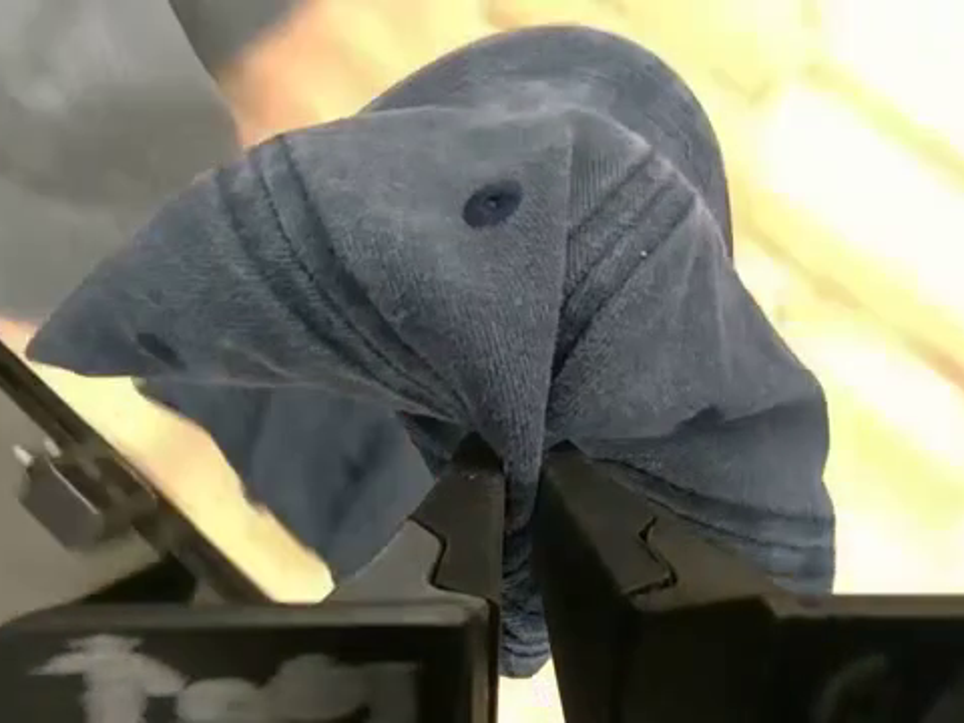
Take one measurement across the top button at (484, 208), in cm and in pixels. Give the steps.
Actual size: about 1.0 cm
Edge pixels: (464, 219), (518, 192)
Size in pixels = sqrt((518 - 464)^2 + (219 - 192)^2) = 60 px
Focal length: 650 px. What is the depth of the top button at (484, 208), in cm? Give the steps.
Depth = focal length * actual size / size in pixels = 650 * 1.0 / 60 = 10.8 cm
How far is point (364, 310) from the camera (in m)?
0.108
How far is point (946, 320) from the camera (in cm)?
31.5
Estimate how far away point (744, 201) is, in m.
0.332
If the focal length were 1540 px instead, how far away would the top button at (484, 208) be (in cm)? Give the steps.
Depth = focal length * actual size / size in pixels = 1540 * 1.0 / 60 = 25.7 cm
